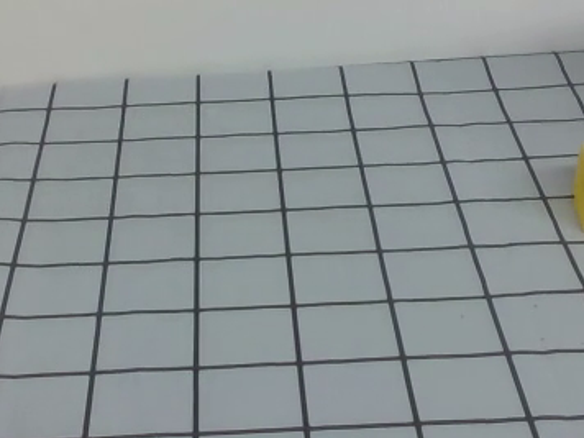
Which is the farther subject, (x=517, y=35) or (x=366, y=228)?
(x=517, y=35)

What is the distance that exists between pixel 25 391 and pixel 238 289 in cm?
12.9

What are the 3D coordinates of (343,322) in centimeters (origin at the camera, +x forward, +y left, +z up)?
(52.9, -2.8, -5.5)

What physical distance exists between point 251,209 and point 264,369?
142 millimetres

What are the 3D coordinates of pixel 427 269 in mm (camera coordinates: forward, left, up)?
(566, -76, -29)

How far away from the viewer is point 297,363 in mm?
503

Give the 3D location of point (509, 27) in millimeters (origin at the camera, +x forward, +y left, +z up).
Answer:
(772, -163, 144)

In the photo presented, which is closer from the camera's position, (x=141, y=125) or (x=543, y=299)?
(x=543, y=299)

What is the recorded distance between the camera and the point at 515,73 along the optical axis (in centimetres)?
75.6

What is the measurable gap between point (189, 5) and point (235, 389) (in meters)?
0.34

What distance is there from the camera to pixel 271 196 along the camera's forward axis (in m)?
0.62

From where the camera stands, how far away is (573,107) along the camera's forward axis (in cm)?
71.6

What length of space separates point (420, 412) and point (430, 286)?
9.7 cm

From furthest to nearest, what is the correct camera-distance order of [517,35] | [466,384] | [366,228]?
1. [517,35]
2. [366,228]
3. [466,384]

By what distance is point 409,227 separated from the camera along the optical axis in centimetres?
59.9

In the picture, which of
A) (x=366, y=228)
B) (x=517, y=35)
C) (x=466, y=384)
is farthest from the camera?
(x=517, y=35)

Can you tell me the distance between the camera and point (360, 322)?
0.53 meters

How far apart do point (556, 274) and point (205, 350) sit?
0.20 metres

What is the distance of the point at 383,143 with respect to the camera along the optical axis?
2.219ft

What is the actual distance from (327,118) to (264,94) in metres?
0.06

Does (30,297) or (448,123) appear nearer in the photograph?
(30,297)

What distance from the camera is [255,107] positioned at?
71.4 centimetres

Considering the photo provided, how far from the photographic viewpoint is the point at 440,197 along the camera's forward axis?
0.62 m
